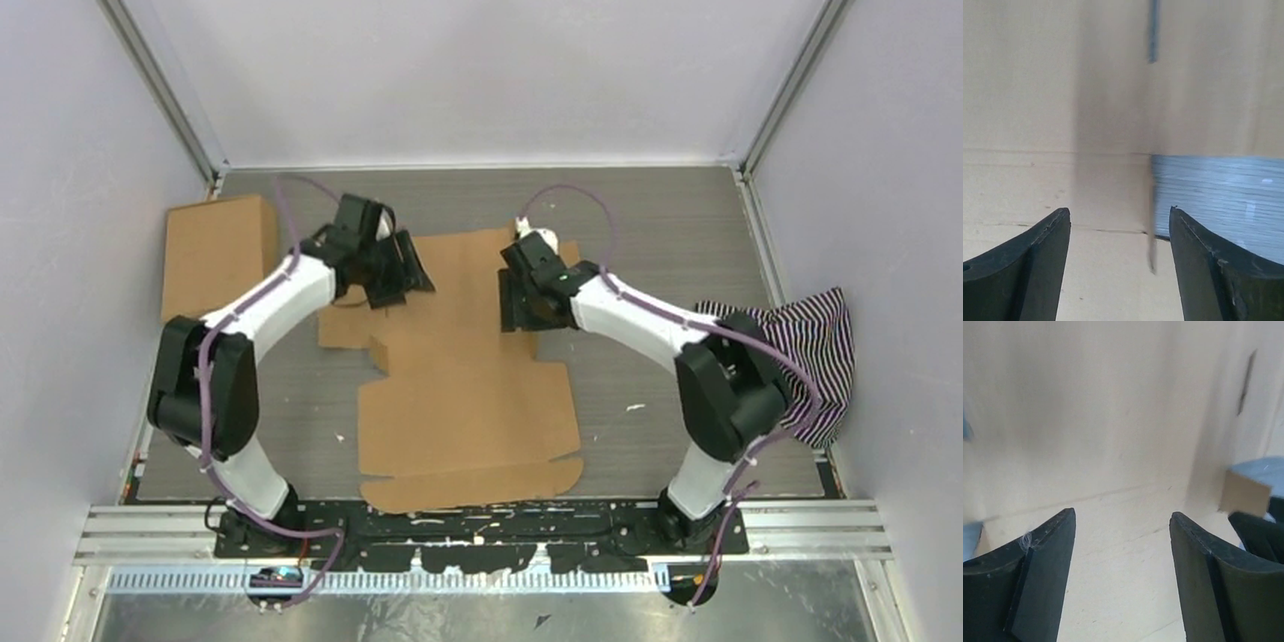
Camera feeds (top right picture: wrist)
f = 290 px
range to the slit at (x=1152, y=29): 17.3 centimeters
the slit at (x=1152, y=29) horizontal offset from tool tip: 2.1 centimeters to the right
